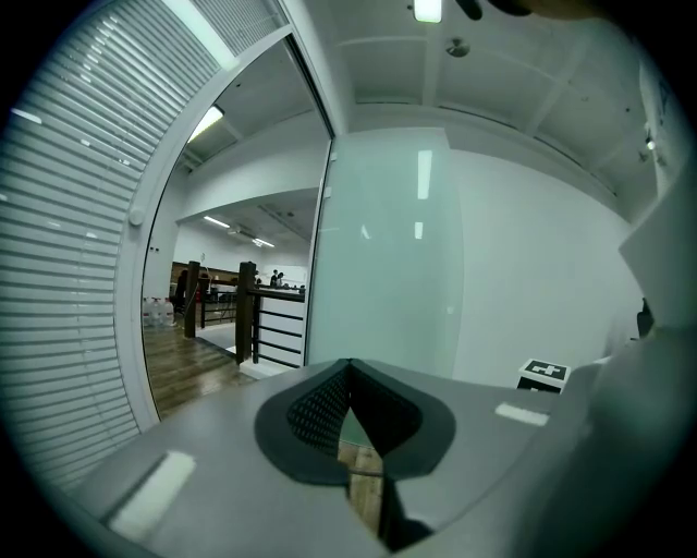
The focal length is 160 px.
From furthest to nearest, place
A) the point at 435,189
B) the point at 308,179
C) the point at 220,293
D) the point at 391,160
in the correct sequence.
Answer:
the point at 220,293
the point at 308,179
the point at 391,160
the point at 435,189

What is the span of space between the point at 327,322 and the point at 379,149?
1251 millimetres

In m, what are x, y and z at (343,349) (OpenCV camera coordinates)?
(-0.019, 0.420, 0.931)

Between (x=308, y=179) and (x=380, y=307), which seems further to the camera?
(x=308, y=179)

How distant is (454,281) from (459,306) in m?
0.136

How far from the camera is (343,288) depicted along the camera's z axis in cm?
96.6

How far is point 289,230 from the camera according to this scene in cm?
362.6

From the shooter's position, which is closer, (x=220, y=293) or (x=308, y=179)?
(x=308, y=179)

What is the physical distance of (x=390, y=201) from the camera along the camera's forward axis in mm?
931

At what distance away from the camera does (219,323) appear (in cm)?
297.3

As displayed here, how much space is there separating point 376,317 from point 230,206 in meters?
2.701

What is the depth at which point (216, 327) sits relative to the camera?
268.2cm

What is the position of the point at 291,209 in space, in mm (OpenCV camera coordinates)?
(-1294, -1616, 3548)

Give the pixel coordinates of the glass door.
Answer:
[387,252]

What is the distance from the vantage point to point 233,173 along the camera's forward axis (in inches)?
83.40

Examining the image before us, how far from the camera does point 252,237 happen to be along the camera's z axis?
12.690ft

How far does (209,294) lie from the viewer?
9.639 feet

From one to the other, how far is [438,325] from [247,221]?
4610mm
